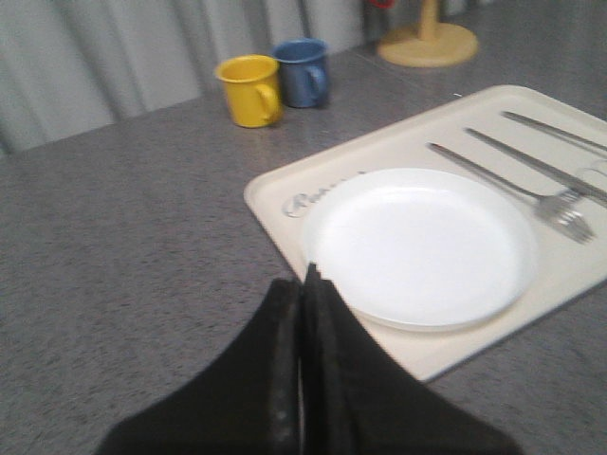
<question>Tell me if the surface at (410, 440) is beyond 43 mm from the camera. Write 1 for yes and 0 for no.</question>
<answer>1</answer>
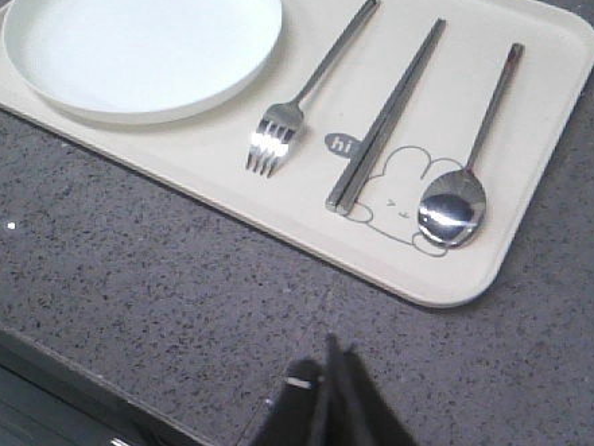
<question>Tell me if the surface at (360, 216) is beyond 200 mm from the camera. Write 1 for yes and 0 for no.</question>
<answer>1</answer>
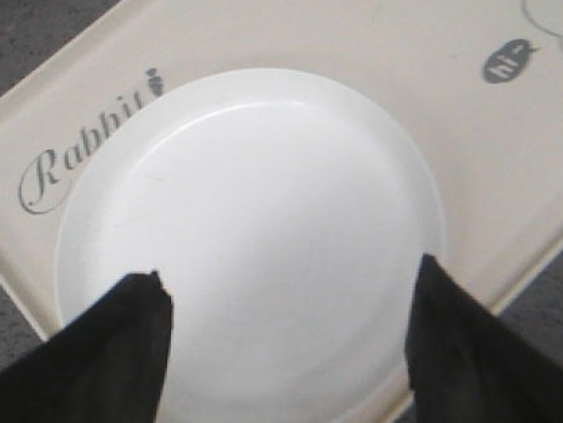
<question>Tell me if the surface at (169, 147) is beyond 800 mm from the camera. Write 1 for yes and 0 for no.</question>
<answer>0</answer>
